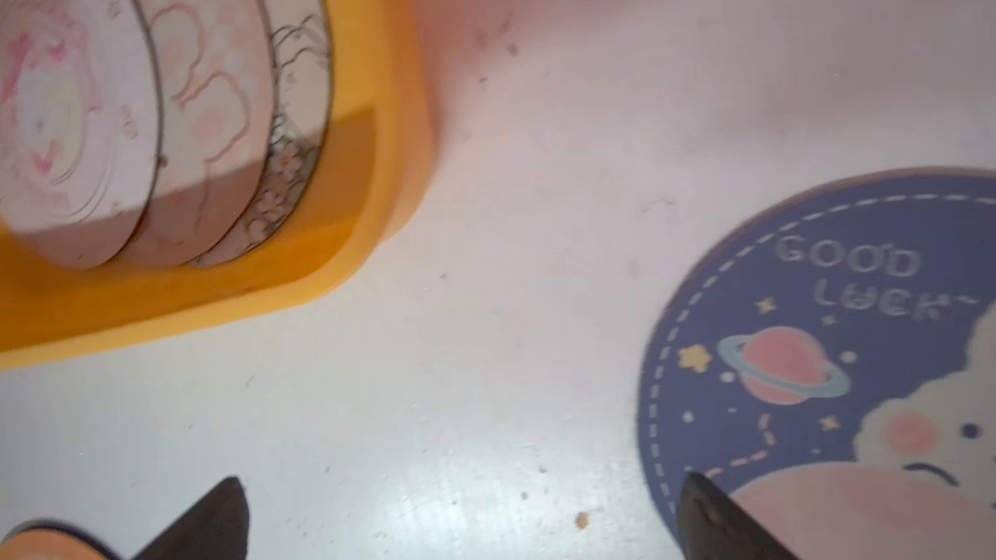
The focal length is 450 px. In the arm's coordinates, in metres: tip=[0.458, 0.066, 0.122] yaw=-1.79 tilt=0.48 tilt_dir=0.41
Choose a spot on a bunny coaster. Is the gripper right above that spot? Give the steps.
Bunny coaster: at (881, 365)
Where the gripper would land: (545, 348)
Gap right in the picture ~ 0.124 m
Gap up in the picture ~ 0.005 m, ignoring height (the point only appears below the landing spot because of the viewpoint)
Picture right, in the arm's axes = (cos(yaw), sin(yaw)) = (cos(-1.79), sin(-1.79)) = (-0.217, -0.976)
Picture up, in the arm's axes = (-sin(yaw), cos(yaw)) = (0.976, -0.217)
Move = gap right * picture right + gap up * picture up = 0.124 * (-0.217, -0.976) + 0.005 * (0.976, -0.217) = (-0.022, -0.122) m
Target = tip + move = (0.458, 0.066) + (-0.022, -0.122) = (0.436, -0.056) m
Length of the move = sqrt((-0.022)**2 + (-0.122)**2) = 0.124 m
Lined up (within 0.02 m)? 0.124 >= 0.02, so no
